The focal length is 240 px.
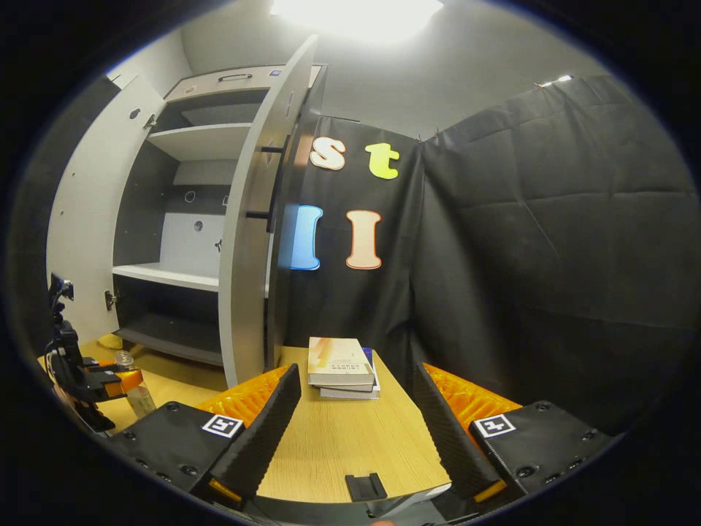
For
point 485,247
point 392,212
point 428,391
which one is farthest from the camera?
point 392,212

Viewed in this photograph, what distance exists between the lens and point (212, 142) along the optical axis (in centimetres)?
53.1

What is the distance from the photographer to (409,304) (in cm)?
111.8

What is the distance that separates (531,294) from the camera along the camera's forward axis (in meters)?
0.566

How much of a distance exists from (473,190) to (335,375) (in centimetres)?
95.0

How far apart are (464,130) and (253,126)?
3.751 feet

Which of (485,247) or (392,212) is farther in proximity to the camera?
(392,212)

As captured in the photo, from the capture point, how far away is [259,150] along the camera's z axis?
0.237 meters

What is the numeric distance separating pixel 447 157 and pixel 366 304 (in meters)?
0.954

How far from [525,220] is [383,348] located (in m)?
0.926

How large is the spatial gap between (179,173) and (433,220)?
46.07 inches

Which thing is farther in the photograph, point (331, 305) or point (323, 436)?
point (331, 305)

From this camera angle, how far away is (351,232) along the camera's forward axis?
106.6 centimetres

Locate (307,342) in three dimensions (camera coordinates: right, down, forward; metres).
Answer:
(-0.200, 0.421, 1.010)

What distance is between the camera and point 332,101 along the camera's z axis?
3.854 feet

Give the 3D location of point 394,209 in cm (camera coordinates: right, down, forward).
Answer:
(22.8, -31.6, 116.1)

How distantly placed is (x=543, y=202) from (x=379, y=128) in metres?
1.082

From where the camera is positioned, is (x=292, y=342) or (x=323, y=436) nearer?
(x=323, y=436)

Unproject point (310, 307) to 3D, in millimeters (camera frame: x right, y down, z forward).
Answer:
(-177, 222, 1005)

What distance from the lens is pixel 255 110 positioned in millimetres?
576

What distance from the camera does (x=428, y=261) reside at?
1.060 m

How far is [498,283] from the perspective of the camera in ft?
2.295

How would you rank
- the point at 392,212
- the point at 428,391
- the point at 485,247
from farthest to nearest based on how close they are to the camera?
the point at 392,212
the point at 485,247
the point at 428,391
